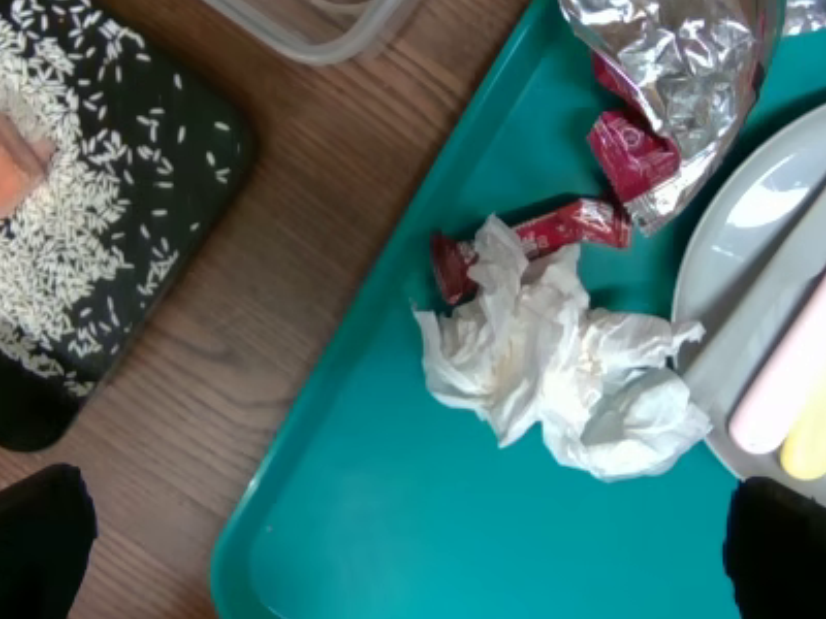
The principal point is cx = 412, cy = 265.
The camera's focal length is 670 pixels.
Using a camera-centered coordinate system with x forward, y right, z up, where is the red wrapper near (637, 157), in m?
0.245, 0.083, 0.040

